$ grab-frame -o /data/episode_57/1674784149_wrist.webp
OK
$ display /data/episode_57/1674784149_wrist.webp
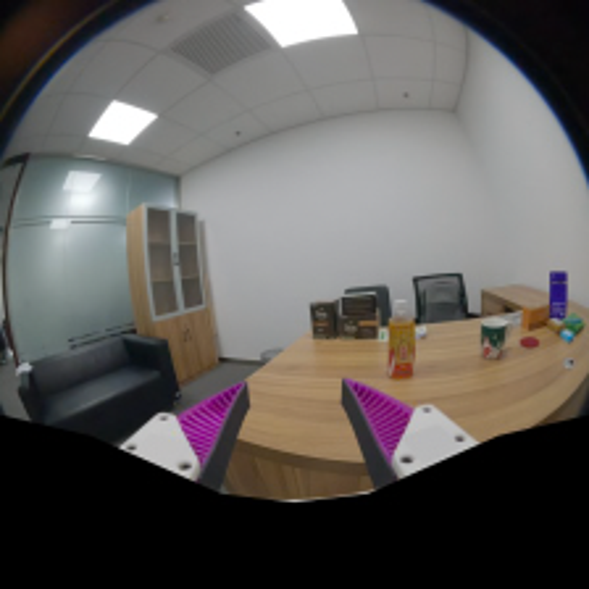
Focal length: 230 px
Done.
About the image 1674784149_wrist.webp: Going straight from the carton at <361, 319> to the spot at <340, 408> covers 46 cm.
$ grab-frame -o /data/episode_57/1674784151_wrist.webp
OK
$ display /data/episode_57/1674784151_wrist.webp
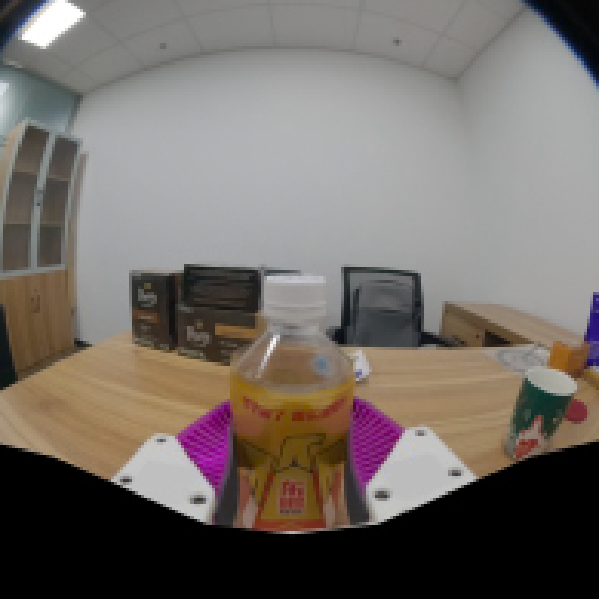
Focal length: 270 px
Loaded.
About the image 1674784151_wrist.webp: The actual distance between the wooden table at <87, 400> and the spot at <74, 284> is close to 214 cm.
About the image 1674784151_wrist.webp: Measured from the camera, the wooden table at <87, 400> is 25 cm away.
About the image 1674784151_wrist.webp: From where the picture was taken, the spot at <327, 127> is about 144 cm away.
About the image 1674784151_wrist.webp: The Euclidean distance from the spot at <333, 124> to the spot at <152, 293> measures 156 cm.
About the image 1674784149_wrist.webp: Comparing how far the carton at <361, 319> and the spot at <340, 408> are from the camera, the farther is the carton at <361, 319>.
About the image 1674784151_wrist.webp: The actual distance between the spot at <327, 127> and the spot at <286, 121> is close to 26 cm.
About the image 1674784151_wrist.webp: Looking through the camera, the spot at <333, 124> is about 143 cm away.
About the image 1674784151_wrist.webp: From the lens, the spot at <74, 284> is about 165 cm away.
